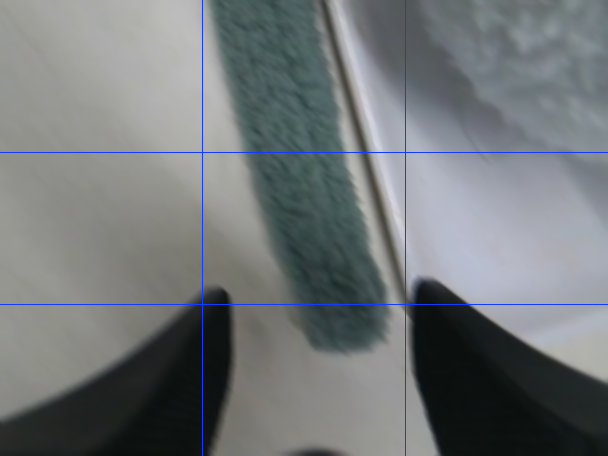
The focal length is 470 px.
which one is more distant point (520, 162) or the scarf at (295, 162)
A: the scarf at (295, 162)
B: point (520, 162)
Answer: B
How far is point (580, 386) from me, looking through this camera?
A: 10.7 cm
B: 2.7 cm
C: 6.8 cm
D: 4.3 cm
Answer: C
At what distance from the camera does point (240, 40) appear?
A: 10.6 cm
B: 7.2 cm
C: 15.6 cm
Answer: C
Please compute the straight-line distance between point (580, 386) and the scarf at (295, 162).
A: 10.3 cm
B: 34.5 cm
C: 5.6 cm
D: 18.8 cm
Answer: A
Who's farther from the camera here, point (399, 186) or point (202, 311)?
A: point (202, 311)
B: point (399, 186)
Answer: B
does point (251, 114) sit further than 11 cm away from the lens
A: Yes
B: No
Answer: A
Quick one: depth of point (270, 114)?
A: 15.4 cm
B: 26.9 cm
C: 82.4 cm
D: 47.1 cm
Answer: A
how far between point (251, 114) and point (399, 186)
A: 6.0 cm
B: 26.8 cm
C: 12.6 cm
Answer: A
